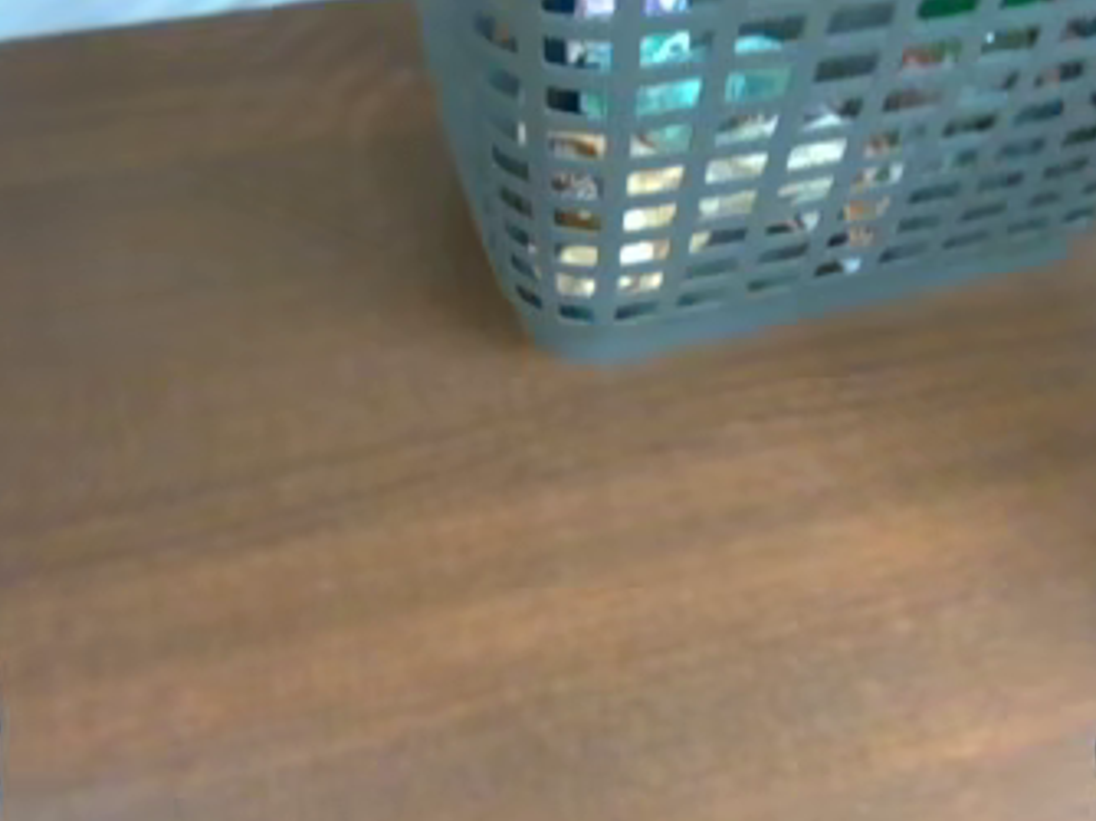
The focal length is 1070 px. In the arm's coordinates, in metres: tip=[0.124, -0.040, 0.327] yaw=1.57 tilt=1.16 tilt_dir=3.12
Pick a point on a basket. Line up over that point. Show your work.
Basket: at (874, 80)
Spot straight below the gripper: below the image
Gap right in the image ~ 0.116 m
Gap up in the image ~ 0.307 m
Image right, in the arm's axes = (cos(yaw), sin(yaw)) = (cos(1.57), sin(1.57)) = (0.001, 1.000)
Image up, in the arm's axes = (-sin(yaw), cos(yaw)) = (-1.000, 0.001)
Move = gap right * image right + gap up * image up = 0.116 * (0.001, 1.000) + 0.307 * (-1.000, 0.001) = (-0.307, 0.116) m
Goal = tip + move = (0.124, -0.040) + (-0.307, 0.116) = (-0.183, 0.076) m
Length of the move = sqrt((-0.307)**2 + 0.116**2) = 0.328 m
Lined up before the move (within 0.02 m)? 0.328 >= 0.02, so no
